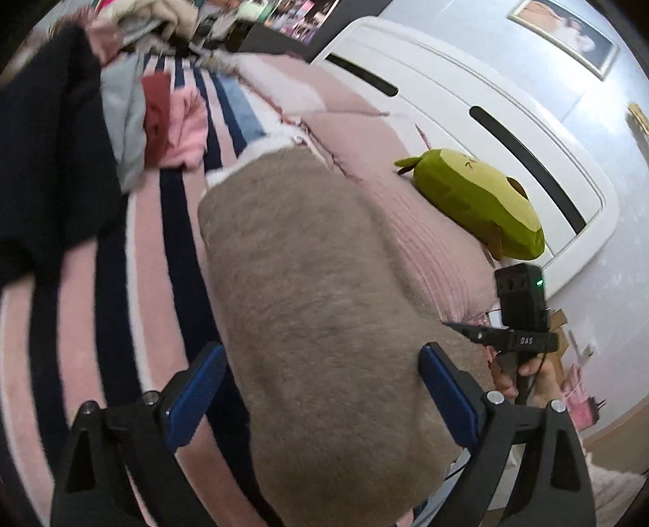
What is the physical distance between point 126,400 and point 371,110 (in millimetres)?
996

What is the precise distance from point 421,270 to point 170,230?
1.184 ft

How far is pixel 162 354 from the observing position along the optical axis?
153 mm

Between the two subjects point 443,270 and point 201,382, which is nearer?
point 201,382

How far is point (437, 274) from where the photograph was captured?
0.382 m

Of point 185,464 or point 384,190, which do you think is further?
point 384,190

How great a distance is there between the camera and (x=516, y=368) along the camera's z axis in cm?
22.2

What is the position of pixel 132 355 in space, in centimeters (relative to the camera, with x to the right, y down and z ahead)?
(-13.9, 6.5, 13.7)

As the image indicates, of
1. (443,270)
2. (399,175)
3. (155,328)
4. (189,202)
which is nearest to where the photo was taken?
(155,328)

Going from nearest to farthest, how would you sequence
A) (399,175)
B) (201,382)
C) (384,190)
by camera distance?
1. (201,382)
2. (384,190)
3. (399,175)

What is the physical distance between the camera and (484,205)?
0.440m

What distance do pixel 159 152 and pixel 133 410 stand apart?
327 millimetres

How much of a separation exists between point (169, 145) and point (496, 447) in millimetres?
417

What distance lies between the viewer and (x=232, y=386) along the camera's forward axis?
162 mm

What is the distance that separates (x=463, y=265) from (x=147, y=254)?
1.489ft

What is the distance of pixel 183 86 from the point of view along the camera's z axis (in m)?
0.496

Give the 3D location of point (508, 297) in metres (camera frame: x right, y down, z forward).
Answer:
(0.238, 0.041, 0.263)

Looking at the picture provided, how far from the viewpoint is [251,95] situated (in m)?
0.679

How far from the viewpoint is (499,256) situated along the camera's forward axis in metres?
0.429

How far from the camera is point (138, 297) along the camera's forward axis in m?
0.166

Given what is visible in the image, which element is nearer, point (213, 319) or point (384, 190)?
point (213, 319)

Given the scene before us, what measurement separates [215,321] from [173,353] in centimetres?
4.8

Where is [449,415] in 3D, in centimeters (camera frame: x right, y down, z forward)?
(4.8, 5.7, 7.6)
